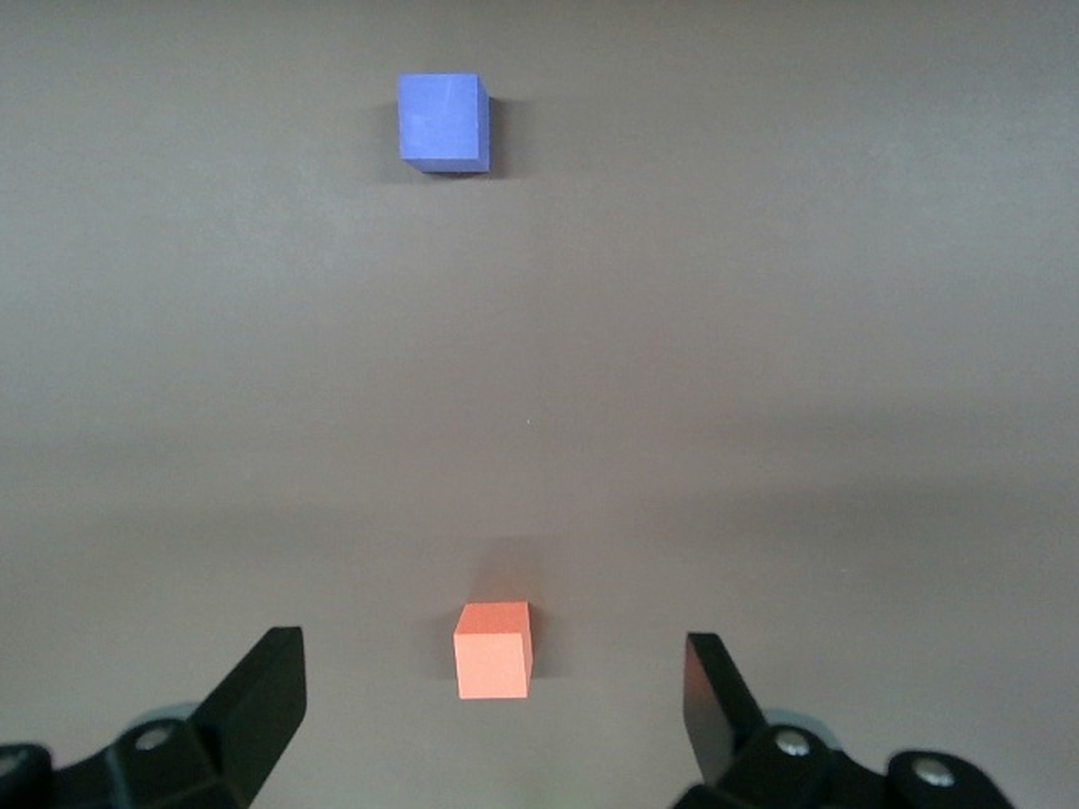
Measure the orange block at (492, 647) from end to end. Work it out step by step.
Real span ~ 8.2 cm
Edges: (490, 604), (496, 698)
Span in pixels = sqrt((496 - 490)**2 + (698 - 604)**2) = 94 px
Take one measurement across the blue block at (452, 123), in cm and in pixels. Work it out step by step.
Real span ~ 6.6 cm
Edges: (400, 123), (488, 123)
Span in pixels = 488 - 400 = 88 px
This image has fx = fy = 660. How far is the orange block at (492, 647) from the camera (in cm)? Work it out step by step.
Distance from the camera = focal length * real span / span in pixels = 660 * 8.2 / 94 = 57.6 cm
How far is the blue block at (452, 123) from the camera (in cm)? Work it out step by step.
Distance from the camera = focal length * real span / span in pixels = 660 * 6.6 / 88 = 49.5 cm
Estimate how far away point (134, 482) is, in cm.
61.6
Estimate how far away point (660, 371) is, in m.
0.571
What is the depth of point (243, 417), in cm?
59.8
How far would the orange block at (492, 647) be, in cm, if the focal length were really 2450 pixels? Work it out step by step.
Distance from the camera = focal length * real span / span in pixels = 2450 * 8.2 / 94 = 213.7 cm
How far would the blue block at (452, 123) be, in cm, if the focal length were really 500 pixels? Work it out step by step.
Distance from the camera = focal length * real span / span in pixels = 500 * 6.6 / 88 = 37.5 cm
